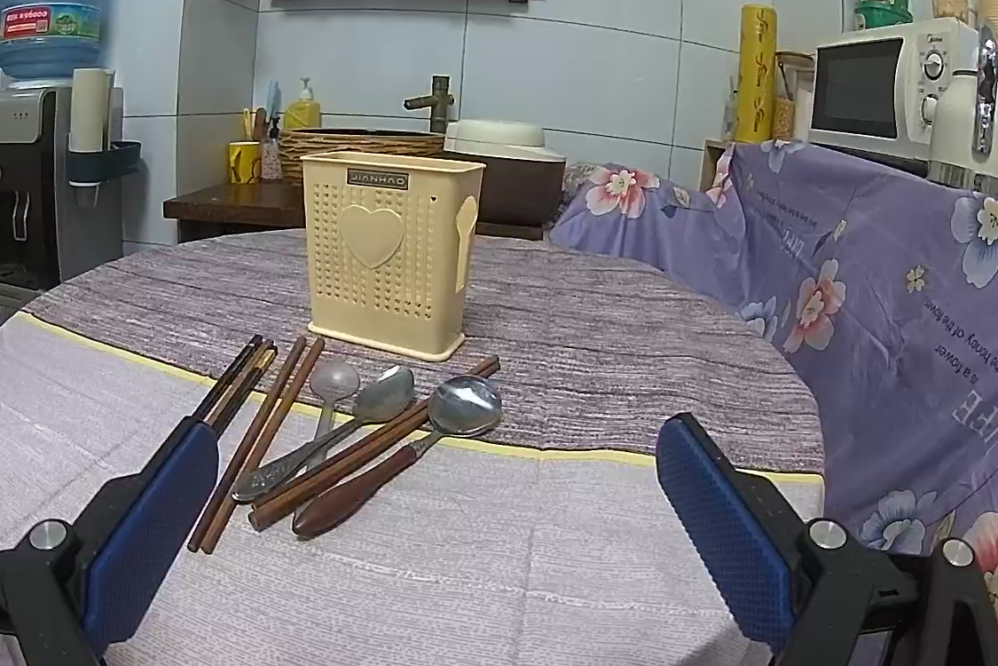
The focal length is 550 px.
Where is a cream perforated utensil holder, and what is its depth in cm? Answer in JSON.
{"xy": [388, 264], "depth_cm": 43.2}
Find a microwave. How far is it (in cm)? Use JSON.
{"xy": [876, 83], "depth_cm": 72.3}
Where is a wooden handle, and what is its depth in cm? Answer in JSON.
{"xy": [357, 494], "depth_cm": 26.5}
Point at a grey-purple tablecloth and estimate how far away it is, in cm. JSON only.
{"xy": [524, 621], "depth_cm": 19.1}
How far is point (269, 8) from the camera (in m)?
1.389
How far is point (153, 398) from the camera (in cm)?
34.3
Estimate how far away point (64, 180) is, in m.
0.915
